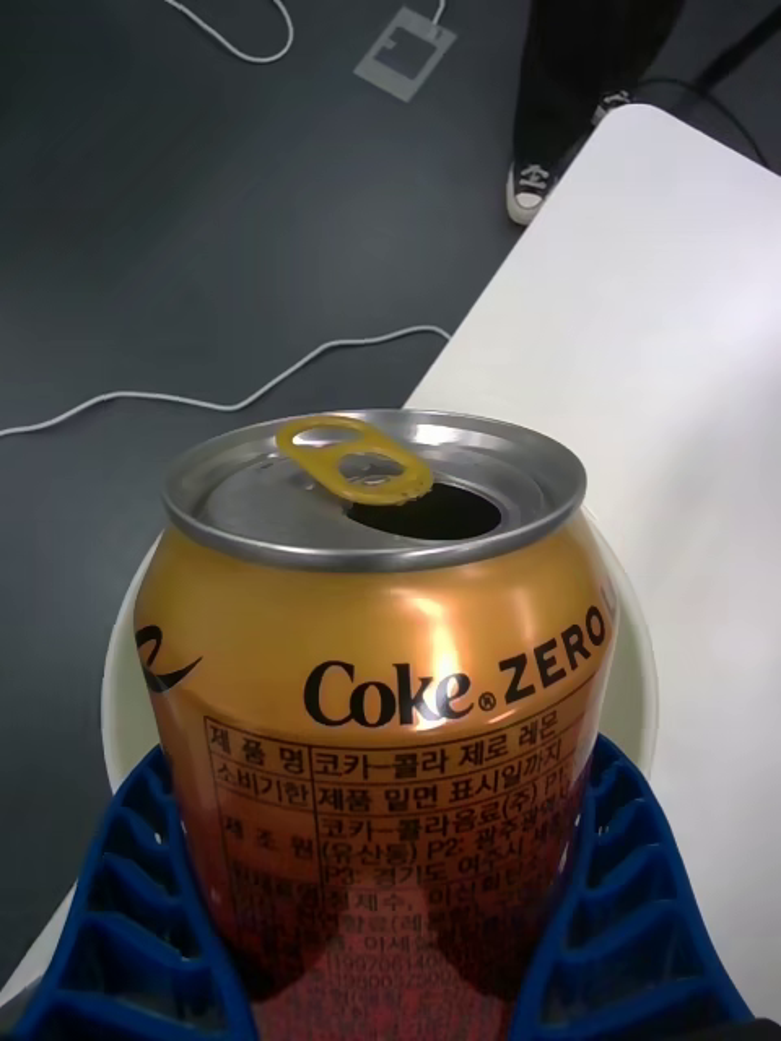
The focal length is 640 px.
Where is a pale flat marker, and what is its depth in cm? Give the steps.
Location: (407, 52)
Opposite edges: (380, 35), (432, 74)
Size in pixels = sqrt((432 - 380)^2 + (74 - 35)^2) = 65 px
True size ≈ 16.2 cm
Depth = focal length * true size / size in pixels = 640 * 16.2 / 65 = 159.5 cm
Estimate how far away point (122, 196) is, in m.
1.41
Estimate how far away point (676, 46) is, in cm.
158.7
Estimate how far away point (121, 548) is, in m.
1.25
